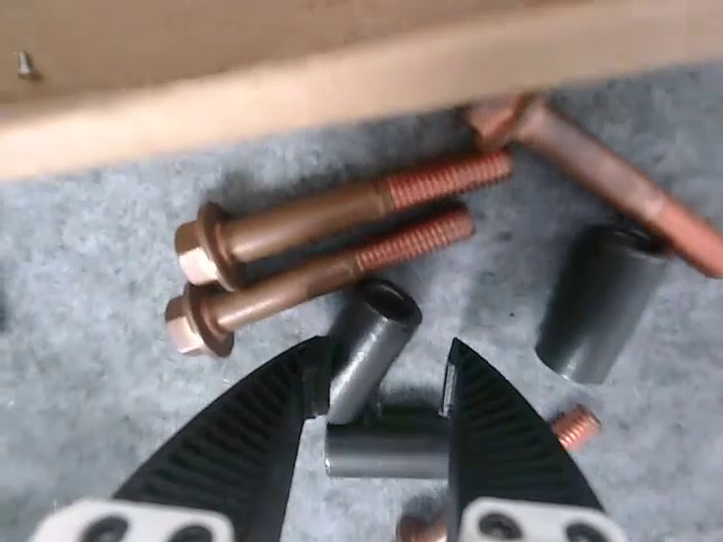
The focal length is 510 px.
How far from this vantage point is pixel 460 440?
0.301ft

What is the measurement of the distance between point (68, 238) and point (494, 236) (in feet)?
0.329

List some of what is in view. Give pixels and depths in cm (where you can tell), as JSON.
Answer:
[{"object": "dark sleeve", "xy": [367, 340], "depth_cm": 11.3}, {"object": "box wall", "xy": [340, 68]}]

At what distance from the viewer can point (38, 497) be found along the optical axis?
0.161m

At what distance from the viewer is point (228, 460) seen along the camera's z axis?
0.089m

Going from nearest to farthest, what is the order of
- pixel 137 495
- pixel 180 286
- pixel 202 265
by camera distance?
pixel 137 495
pixel 202 265
pixel 180 286

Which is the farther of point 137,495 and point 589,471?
point 589,471

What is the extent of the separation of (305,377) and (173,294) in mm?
42

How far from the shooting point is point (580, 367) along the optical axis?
115 millimetres

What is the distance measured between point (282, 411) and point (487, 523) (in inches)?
1.79

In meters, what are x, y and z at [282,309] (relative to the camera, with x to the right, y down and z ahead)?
(-0.020, 0.009, 0.118)

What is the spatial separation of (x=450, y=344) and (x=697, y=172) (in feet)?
0.224

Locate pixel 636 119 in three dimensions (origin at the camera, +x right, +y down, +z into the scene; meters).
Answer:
(0.056, -0.032, 0.108)

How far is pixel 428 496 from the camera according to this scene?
155mm

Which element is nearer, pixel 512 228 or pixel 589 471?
pixel 512 228

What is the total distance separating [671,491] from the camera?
0.506 feet

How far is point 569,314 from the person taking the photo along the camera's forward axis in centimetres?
11.4

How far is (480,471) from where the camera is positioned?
0.277ft
